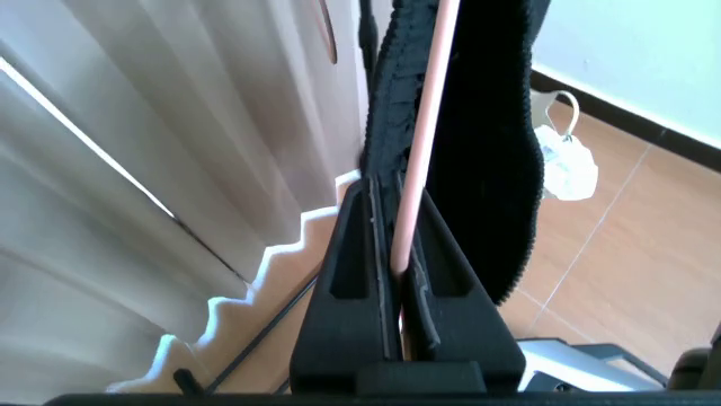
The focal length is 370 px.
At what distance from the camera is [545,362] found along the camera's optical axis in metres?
0.82

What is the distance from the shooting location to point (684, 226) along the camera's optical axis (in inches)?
47.75

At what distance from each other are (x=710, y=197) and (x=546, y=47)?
2.569ft

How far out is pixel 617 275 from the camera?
116.1 centimetres

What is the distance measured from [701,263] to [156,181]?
5.161ft

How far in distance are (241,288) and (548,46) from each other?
147.7 cm

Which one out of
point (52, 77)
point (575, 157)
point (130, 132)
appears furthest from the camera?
point (575, 157)

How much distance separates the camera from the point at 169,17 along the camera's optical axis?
24.08 inches

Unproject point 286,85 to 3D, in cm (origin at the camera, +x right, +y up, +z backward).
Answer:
(-17.5, 28.7, -88.9)

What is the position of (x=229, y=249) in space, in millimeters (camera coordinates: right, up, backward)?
(-389, -140, -1097)

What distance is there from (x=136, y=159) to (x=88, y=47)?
222 millimetres

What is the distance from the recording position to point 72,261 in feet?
2.27

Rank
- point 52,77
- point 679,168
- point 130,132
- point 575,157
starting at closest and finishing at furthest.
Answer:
point 52,77 < point 130,132 < point 575,157 < point 679,168

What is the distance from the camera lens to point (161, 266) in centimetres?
91.9

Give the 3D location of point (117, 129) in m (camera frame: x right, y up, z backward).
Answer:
(-0.433, 0.133, -0.652)

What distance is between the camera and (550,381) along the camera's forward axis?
0.82 m

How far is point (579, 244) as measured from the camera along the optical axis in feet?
4.05

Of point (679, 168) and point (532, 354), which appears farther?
point (679, 168)

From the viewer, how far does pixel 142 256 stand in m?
0.85

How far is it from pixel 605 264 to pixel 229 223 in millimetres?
1195

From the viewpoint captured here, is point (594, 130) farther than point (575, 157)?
Yes

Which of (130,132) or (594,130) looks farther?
(594,130)

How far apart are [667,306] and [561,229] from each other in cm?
36.0
